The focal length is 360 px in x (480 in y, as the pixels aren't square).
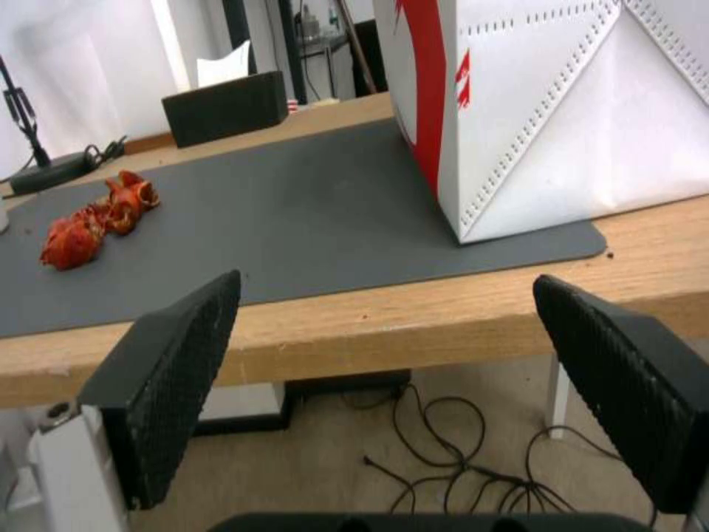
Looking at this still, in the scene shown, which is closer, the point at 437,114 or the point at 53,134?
the point at 437,114

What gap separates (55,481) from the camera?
2.40 inches

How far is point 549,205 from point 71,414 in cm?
24.8

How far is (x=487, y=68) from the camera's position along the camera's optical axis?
0.201 metres

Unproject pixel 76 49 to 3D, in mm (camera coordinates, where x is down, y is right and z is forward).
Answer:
(-369, -623, 791)

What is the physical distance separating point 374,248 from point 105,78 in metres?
0.851

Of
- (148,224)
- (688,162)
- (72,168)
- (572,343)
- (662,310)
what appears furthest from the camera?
(72,168)

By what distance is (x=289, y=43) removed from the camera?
4.363ft

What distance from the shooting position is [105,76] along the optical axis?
796 millimetres

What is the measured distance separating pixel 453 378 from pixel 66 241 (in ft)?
3.609

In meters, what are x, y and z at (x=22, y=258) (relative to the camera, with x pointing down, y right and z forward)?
(-0.010, -0.387, 0.413)

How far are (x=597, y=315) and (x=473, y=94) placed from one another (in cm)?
14.1

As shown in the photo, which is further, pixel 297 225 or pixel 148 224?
pixel 148 224

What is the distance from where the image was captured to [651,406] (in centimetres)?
7.5

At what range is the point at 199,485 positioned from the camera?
107.7 centimetres

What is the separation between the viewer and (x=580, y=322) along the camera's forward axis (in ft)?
0.320

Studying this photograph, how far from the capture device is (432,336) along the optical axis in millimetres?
196

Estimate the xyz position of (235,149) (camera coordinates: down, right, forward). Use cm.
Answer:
(-15.8, -21.3, 63.0)

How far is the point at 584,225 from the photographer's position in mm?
230

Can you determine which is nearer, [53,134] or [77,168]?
[77,168]

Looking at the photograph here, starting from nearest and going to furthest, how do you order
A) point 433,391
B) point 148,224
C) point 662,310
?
point 662,310, point 148,224, point 433,391

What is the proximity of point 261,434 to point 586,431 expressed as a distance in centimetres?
97.1

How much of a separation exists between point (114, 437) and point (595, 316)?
112 mm
